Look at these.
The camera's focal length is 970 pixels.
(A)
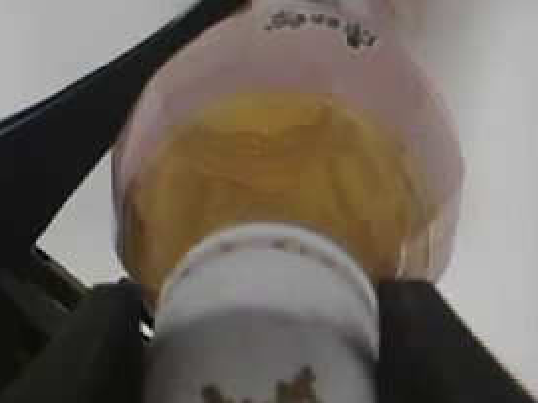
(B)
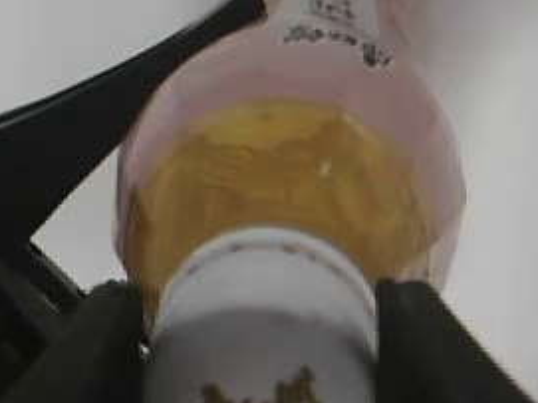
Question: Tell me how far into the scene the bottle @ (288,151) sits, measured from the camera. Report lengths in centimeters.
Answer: 13.5 cm.

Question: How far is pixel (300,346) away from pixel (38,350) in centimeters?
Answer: 9.3 cm.

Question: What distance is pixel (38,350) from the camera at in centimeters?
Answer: 19.1 cm.

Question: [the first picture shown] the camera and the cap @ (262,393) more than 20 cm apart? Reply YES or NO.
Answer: NO.

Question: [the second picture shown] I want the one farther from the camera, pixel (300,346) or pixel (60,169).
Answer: Pixel (60,169).

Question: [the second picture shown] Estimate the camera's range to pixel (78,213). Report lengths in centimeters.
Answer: 40.2 cm.

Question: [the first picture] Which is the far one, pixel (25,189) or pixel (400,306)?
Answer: Pixel (25,189).

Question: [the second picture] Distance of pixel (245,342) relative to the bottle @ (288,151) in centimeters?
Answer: 3.3 cm.

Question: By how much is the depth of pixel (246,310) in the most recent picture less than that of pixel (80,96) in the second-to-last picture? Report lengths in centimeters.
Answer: 7.8 cm.

